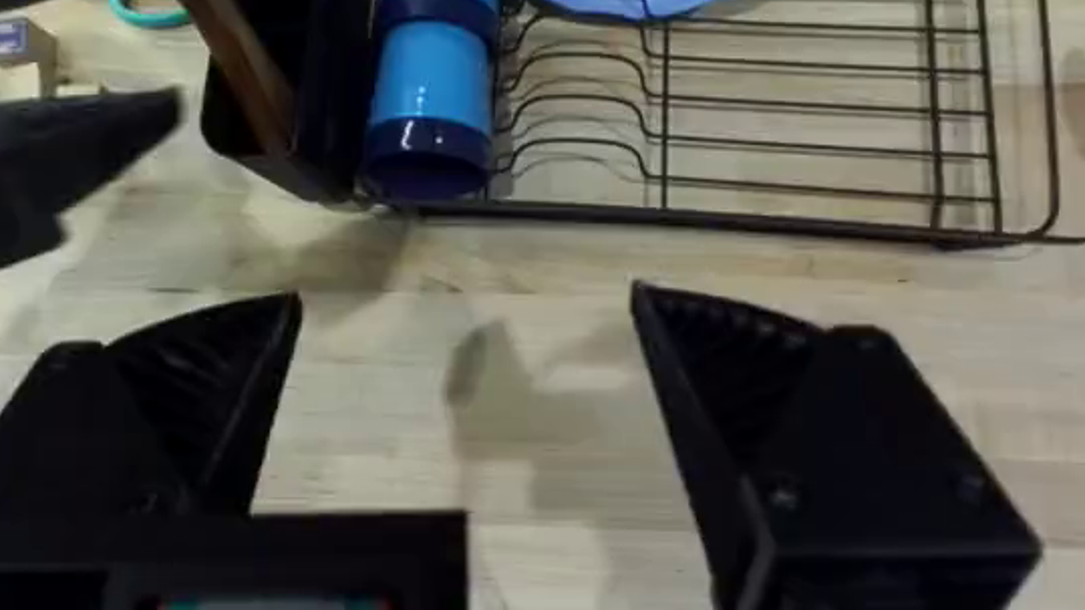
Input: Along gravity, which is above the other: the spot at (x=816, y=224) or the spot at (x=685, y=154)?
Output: The spot at (x=816, y=224) is higher.
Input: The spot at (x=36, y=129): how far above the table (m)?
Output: Its height is 0.264 meters.
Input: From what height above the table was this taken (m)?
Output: The camera is at 0.457 meters.
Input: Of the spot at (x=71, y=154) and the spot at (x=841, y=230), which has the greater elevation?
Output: It's the spot at (x=71, y=154).
